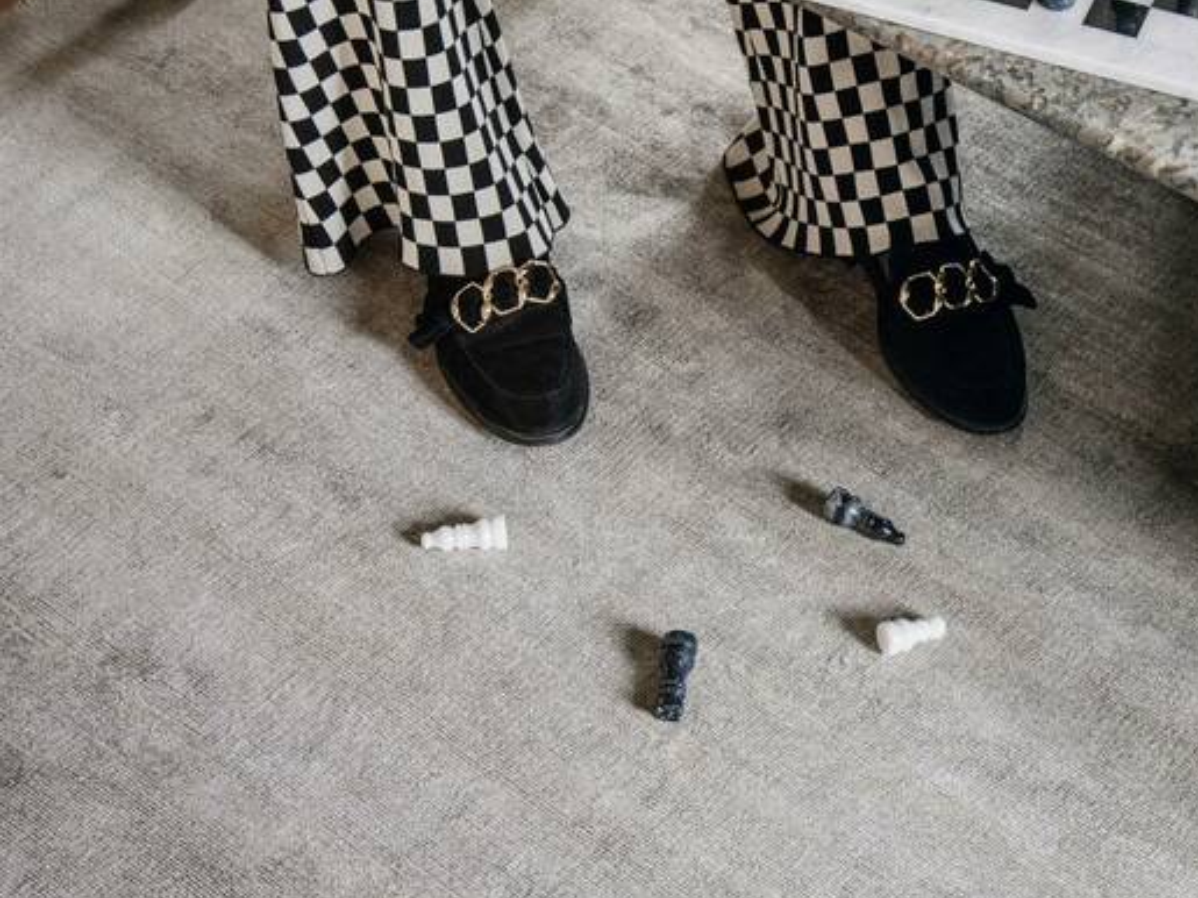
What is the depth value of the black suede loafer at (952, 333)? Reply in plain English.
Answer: Looks like 7.1ft.
